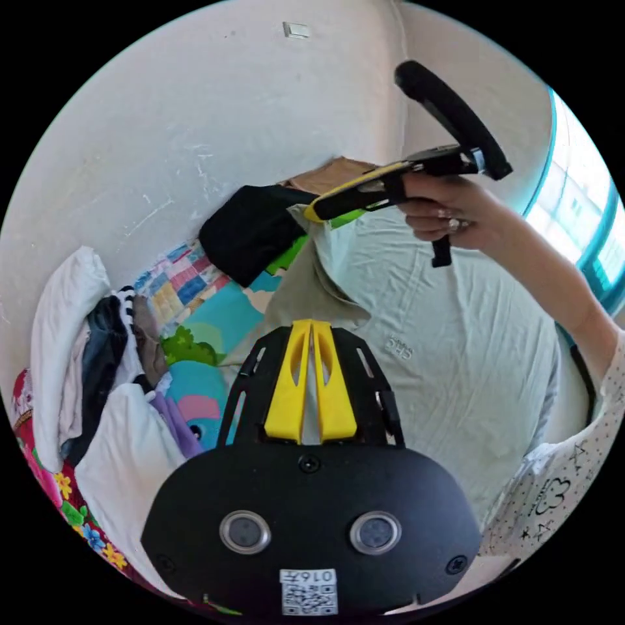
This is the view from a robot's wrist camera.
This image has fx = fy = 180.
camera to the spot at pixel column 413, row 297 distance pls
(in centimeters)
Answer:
35.5 cm
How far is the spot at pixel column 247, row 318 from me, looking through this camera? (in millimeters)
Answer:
375 mm
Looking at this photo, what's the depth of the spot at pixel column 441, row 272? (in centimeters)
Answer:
37.7 cm
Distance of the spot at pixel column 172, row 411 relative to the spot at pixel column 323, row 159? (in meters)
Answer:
1.175 m
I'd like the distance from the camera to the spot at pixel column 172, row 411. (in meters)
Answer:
0.263 m
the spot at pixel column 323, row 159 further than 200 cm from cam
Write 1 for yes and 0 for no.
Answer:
0
